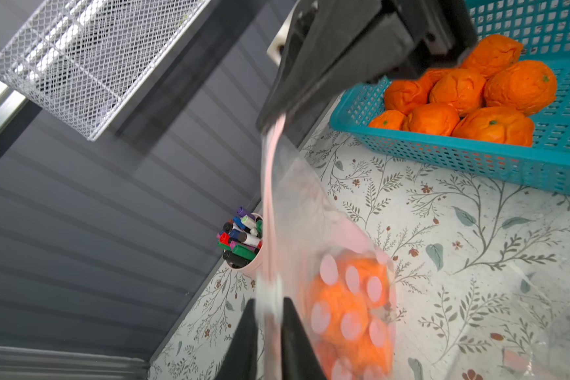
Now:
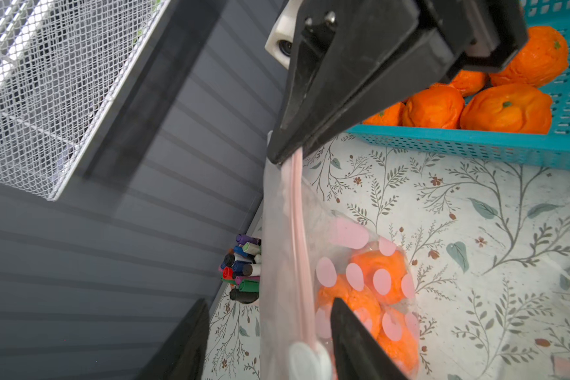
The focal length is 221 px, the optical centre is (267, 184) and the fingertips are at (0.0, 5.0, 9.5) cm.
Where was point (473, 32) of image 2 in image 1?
[429, 26]
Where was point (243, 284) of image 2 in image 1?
[236, 248]
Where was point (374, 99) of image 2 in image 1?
[348, 71]
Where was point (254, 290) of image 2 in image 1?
[245, 256]
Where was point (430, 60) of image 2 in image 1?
[393, 40]
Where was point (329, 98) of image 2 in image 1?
[309, 67]
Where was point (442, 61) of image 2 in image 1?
[403, 43]
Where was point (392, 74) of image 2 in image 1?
[362, 48]
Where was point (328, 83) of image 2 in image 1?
[308, 55]
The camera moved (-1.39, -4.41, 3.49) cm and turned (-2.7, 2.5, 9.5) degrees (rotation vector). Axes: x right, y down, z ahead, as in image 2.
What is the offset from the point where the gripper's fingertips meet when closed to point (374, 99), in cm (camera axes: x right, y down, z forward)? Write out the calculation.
In image 1: (348, 71)
Lens distortion: small, but non-square pixels can throw off triangulation
Estimated depth: about 8.9 cm
Right of the camera: about 4.3 cm
Down from the camera: about -3.2 cm
From the fingertips = (right, down, depth) - fingertips = (4.3, -3.2, 8.9) - (0.0, 5.0, 9.5) = (4.3, -8.2, -0.6) cm
Between the fingers? no
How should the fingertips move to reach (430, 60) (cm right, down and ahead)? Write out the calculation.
In image 1: (393, 40)
Lens distortion: small
With the camera's turn undone = (393, 40) rotated by (2.7, -2.5, -9.5) degrees = (358, 9)
Shift in x = 358 - 430 = -72 px
Pixels from centre = 358 - 267 = 91 px
Depth = (focal length * move right - pixels from centre * move ahead) / shift = (221 * (-1.39) - 91 * 3.49) / (-72) = (-307.19 - 317.59) / (-72) = -624.78 / (-72) = 8.7 cm
Right of the camera: about 6.4 cm
Down from the camera: about -4.6 cm
From the fingertips = (right, down, depth) - fingertips = (6.4, -4.6, 8.7) - (0.0, 5.0, 9.5) = (6.4, -9.6, -0.8) cm
Between the fingers? no
